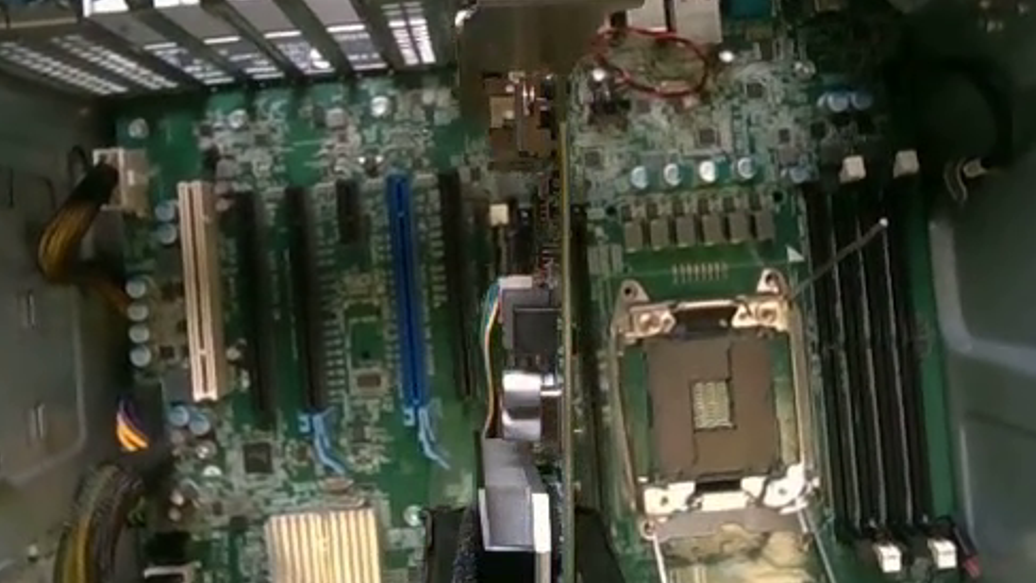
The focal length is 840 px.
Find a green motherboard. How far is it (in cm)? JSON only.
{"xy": [362, 201], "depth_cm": 33.9}
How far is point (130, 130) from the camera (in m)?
0.34
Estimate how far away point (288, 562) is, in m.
0.33
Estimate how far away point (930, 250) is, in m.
0.33
